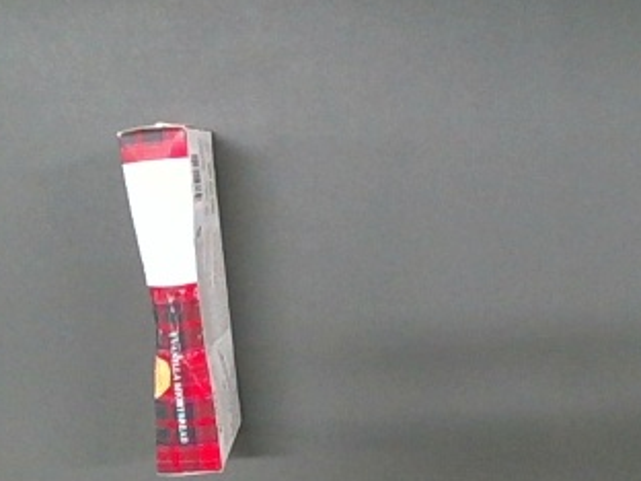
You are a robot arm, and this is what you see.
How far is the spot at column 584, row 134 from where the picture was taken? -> ~51 cm
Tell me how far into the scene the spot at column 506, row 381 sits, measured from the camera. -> ~54 cm
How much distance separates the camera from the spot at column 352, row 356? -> ~54 cm
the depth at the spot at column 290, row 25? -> ~51 cm
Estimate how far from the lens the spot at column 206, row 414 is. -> ~49 cm
